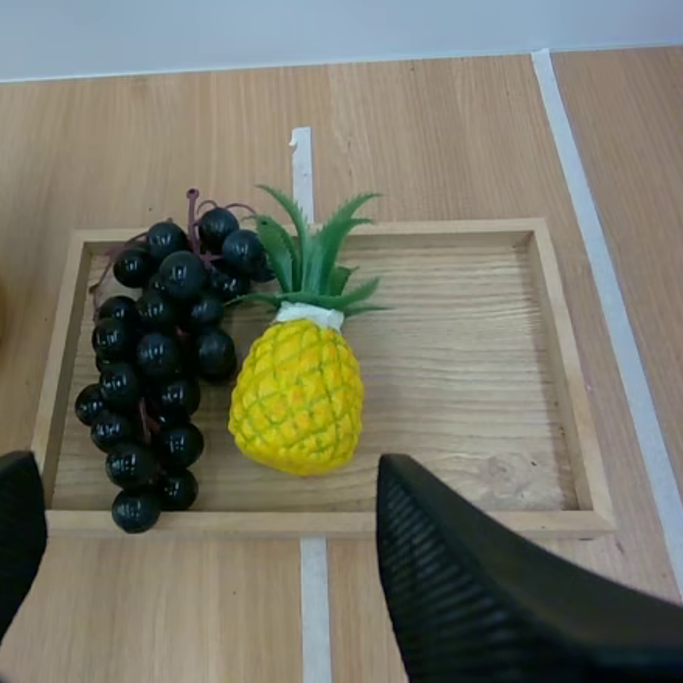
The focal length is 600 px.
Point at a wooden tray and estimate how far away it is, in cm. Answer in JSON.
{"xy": [471, 364], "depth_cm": 30.4}
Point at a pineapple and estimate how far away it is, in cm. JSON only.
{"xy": [295, 418], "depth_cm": 23.9}
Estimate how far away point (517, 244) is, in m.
0.330
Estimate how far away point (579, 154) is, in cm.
36.6
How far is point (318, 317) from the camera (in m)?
0.267
